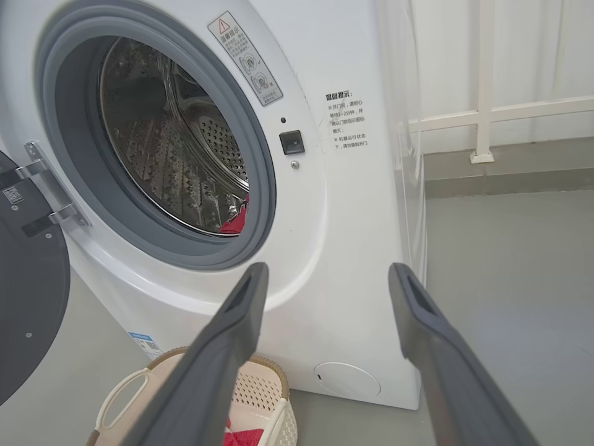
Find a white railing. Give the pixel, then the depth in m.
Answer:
(542,105), 0.808 m

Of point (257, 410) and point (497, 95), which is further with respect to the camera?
point (497, 95)

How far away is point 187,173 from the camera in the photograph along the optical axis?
0.71 m

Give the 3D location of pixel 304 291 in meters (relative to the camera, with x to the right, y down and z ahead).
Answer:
(0.011, 0.085, 0.376)

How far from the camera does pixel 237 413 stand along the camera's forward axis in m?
0.54

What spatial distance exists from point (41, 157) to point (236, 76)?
13.97 inches

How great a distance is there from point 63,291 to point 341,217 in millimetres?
459

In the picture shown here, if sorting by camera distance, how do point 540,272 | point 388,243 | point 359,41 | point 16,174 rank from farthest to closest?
point 540,272 → point 16,174 → point 388,243 → point 359,41

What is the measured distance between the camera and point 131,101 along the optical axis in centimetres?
59.6

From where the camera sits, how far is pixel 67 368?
0.78 m

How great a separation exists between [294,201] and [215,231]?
250 millimetres

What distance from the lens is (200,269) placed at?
1.526 ft

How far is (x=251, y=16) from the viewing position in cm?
24.3

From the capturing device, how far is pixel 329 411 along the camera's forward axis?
1.660 feet

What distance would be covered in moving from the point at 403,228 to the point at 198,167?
1.874 feet

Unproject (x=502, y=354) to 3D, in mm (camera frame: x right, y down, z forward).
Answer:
(359, 231, 495)

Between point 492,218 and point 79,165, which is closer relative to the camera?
point 79,165

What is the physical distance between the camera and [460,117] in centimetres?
89.8
